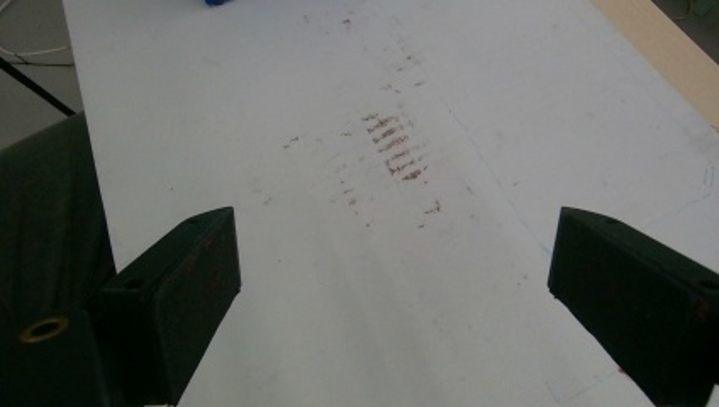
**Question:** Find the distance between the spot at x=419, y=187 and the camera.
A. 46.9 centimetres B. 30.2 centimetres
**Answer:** B

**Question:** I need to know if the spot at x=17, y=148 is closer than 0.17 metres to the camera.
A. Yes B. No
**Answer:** B

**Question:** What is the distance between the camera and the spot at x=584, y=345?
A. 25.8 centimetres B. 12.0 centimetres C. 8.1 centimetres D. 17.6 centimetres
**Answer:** A

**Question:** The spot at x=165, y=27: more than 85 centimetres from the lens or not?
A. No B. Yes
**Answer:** A

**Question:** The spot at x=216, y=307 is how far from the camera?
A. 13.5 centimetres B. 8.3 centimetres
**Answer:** B

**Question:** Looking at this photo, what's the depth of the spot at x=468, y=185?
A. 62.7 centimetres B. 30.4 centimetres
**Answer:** B

